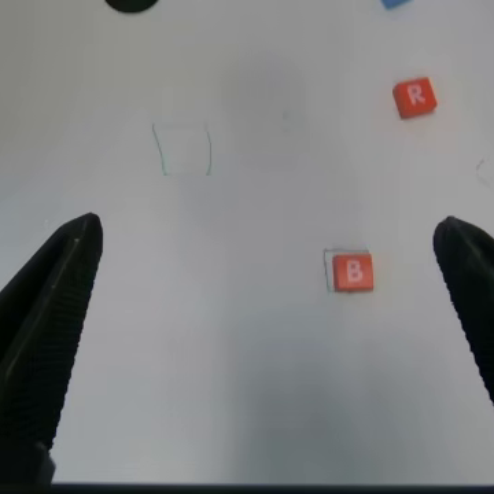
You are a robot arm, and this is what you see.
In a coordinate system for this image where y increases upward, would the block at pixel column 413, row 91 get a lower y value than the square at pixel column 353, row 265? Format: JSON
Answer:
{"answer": "no"}
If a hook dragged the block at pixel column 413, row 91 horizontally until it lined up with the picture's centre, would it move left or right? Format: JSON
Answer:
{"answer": "left"}
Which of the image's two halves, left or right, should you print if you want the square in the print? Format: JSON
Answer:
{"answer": "right"}
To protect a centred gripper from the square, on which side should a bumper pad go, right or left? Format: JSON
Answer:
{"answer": "right"}
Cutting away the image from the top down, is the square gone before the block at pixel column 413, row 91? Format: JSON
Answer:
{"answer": "no"}
